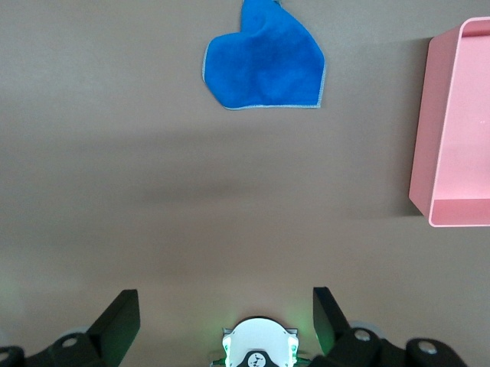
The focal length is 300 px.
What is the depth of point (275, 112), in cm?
56.6
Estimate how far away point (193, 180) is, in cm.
62.0
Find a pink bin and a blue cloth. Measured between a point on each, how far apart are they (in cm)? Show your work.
Pink bin: at (449, 185), depth ~ 58.4 cm
Blue cloth: at (269, 64), depth ~ 53.6 cm
Difference in the image plane ~ 42.3 cm
Depth difference = 58.4 - 53.6 = 4.8 cm
Distance = sqrt(difference in the image plane**2 + depth difference**2) = sqrt(42.3**2 + 4.8**2) = 42.6 cm
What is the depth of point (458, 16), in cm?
49.3
